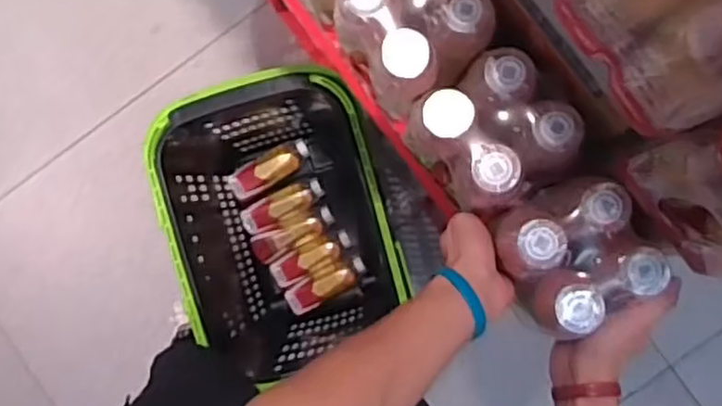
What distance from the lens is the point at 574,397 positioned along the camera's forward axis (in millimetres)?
651

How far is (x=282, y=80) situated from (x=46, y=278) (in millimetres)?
906

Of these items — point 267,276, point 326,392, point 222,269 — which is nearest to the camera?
point 326,392

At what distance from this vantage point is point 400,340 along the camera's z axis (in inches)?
22.52

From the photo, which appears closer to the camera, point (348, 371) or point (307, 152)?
point (348, 371)

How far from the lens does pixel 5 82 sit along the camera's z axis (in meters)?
1.82

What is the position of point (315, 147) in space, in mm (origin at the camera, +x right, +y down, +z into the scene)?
(-102, -123, 1564)

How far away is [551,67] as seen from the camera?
67.0 cm

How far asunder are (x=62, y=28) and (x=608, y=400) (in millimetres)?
1694

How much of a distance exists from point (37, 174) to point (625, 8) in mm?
1661

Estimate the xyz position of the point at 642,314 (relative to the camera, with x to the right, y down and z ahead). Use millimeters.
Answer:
(257, 102, 644)

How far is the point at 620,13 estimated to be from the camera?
16.79 inches

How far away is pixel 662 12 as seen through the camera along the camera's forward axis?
391 mm

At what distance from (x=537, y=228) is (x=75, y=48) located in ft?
5.14

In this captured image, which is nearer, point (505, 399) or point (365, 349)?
point (365, 349)

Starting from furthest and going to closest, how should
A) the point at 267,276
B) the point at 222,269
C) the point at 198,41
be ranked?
the point at 198,41
the point at 267,276
the point at 222,269

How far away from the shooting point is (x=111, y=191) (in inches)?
66.13

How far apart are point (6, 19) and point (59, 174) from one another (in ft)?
1.52

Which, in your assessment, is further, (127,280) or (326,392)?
(127,280)

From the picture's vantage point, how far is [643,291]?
633mm

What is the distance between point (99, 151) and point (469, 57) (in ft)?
4.27

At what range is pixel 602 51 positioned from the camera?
18.59 inches

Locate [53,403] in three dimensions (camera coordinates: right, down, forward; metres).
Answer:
(-0.732, 0.477, 1.660)
